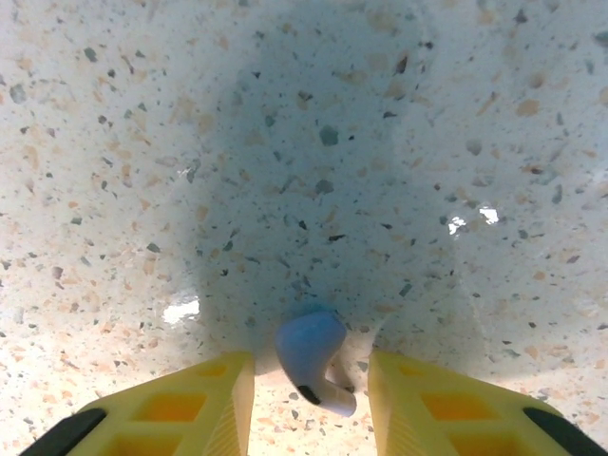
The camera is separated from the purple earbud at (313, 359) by 3 inches.
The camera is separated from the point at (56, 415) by 4 inches.
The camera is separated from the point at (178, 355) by 4 inches.
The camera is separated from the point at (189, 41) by 3 inches.
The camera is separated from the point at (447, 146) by 3 inches.
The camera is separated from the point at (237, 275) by 3 inches.
